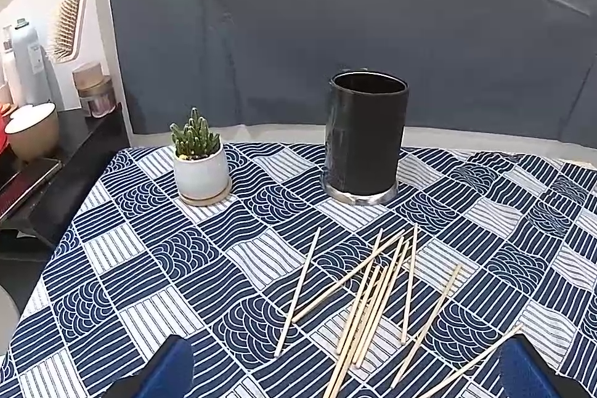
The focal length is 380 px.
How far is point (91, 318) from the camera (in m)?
0.344
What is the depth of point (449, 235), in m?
0.494
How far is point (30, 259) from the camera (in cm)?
39.5
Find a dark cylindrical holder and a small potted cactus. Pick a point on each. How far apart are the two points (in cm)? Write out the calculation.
Dark cylindrical holder: pixel (364, 129), depth ≈ 46.1 cm
Small potted cactus: pixel (199, 165), depth ≈ 45.9 cm
Offset across the image ≈ 21.5 cm
Depth offset = 46.1 - 45.9 = 0.2 cm
Distance = √(offset across the image² + depth offset²) = √(21.5² + 0.2²) = 21.5 cm
